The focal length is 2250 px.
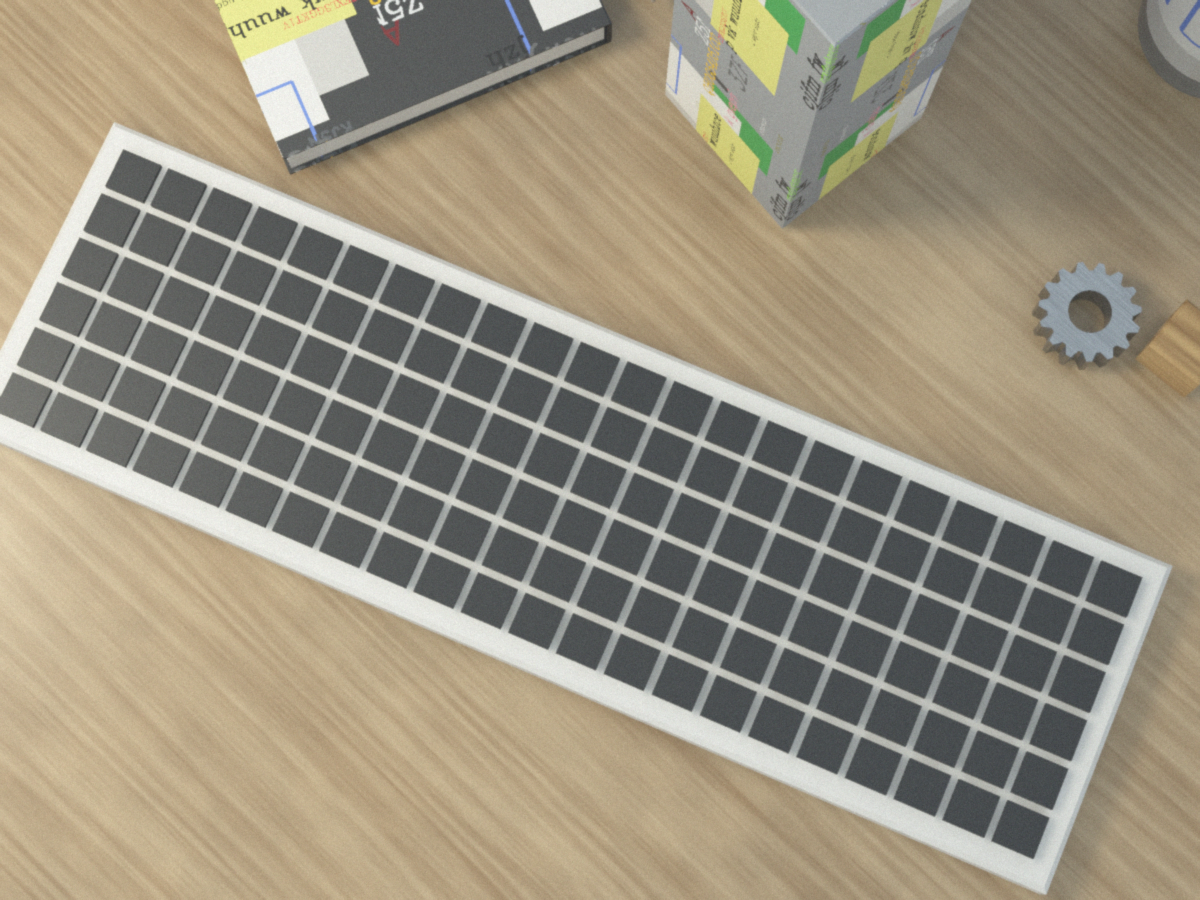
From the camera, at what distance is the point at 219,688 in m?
0.836

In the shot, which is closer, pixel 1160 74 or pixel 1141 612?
pixel 1141 612

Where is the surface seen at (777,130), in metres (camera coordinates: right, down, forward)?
(0.062, -0.112, 0.791)

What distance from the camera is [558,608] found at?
825mm

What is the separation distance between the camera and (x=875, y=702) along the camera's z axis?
82.0cm

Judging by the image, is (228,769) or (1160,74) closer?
(228,769)

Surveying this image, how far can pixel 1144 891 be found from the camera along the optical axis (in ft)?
2.700

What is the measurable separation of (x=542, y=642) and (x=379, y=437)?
0.098 metres

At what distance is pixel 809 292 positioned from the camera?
0.867m

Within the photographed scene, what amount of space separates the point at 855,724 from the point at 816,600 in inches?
1.87

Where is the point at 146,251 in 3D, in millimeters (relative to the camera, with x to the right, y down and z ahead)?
(-171, -75, 851)

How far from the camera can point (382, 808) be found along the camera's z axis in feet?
2.714

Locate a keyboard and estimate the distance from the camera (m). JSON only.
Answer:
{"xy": [579, 505], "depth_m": 0.833}

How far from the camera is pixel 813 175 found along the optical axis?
2.711 feet

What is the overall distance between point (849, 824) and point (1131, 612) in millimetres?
130

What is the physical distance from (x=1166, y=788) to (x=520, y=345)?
29.0cm

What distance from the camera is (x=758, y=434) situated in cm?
84.1
